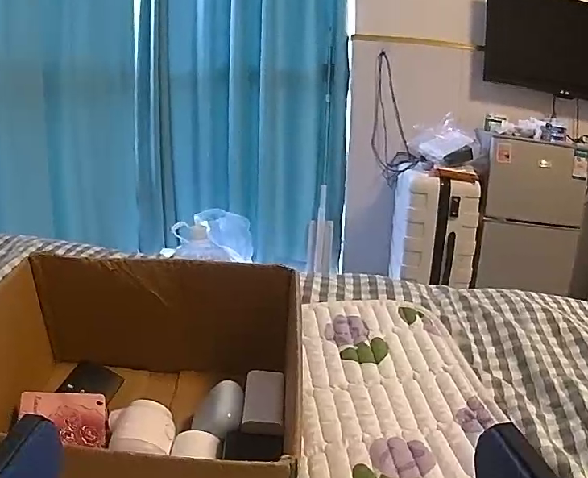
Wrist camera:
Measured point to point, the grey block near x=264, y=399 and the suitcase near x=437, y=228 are 5 feet apart.
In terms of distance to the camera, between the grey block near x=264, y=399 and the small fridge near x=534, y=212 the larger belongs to the small fridge.
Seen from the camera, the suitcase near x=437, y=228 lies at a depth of 5 feet.
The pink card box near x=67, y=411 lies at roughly 1 foot from the camera.
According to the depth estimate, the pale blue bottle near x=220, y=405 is 1 foot from the camera.
